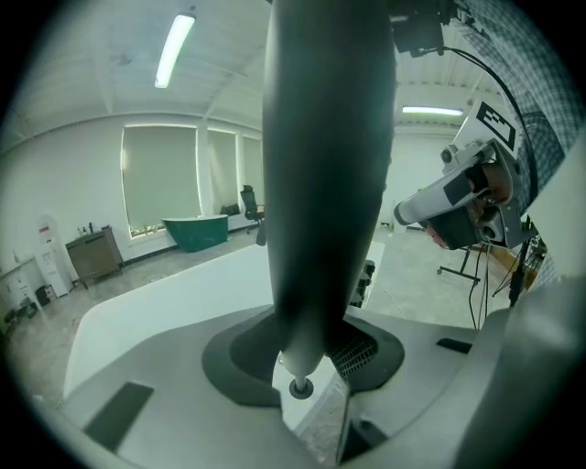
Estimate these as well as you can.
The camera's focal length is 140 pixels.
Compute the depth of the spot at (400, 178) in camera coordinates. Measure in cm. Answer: The depth is 311 centimeters.
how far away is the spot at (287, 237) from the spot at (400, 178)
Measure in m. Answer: approx 4.41 meters
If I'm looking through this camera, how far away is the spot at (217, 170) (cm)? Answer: Looks like 303 centimeters.
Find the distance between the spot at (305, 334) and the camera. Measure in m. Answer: Around 0.08 meters.
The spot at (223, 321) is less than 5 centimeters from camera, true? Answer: No.
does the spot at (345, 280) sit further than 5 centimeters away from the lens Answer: Yes.
